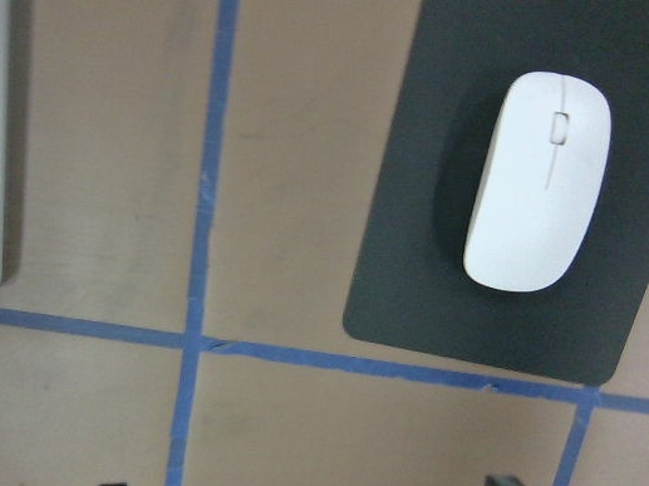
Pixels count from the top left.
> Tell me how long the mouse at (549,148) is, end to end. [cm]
Around 11.0 cm long.
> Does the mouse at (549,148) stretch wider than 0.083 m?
Nope.
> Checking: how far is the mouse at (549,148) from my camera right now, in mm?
Estimated at 285 mm.
